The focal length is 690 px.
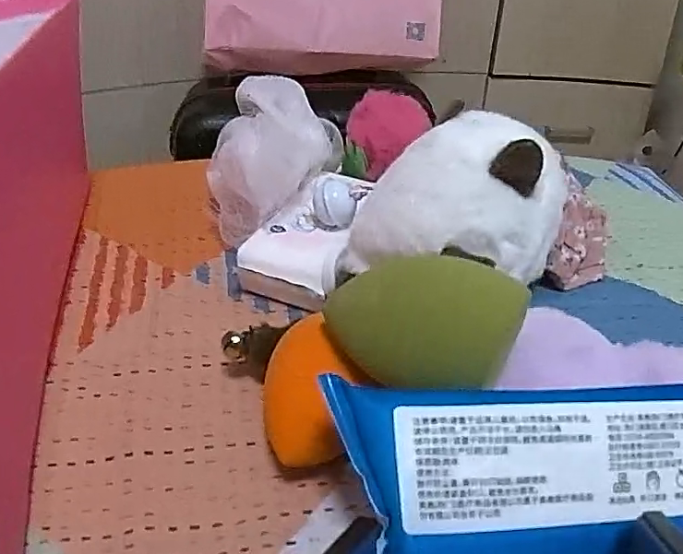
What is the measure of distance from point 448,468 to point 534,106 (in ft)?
3.597

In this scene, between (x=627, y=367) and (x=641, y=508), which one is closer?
(x=641, y=508)

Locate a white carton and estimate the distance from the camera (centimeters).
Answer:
(291, 254), 26.6 centimeters

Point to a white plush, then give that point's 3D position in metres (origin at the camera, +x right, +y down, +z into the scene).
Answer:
[471, 199], at (0.042, -0.026, 0.222)

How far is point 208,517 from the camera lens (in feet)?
0.605

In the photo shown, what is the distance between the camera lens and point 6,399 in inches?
7.06

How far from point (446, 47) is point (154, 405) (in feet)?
3.114

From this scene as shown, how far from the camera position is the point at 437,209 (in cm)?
22.6

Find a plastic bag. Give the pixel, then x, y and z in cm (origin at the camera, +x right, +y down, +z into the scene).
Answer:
[268, 153], at (-3.2, -5.3, 29.1)

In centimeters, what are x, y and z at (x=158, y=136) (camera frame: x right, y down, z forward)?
(-29.1, -22.0, 103.7)

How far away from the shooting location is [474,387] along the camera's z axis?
17.7cm

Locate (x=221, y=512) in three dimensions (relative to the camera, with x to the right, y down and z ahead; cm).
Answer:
(-3.6, 6.5, 18.6)

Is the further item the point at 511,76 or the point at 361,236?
the point at 511,76

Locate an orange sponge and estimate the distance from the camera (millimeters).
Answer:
[300, 402], 191 millimeters

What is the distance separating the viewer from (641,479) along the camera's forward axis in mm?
144

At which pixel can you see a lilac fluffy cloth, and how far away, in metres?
(591,356), 0.192 metres

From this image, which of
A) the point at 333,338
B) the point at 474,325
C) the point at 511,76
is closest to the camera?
the point at 474,325

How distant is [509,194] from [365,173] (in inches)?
4.08

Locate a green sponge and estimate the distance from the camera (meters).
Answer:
(425, 328), 0.175 meters

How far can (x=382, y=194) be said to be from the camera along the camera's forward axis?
24.3 cm

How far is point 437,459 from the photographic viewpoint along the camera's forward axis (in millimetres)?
143

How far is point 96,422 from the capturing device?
0.214 m

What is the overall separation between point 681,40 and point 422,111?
0.990m
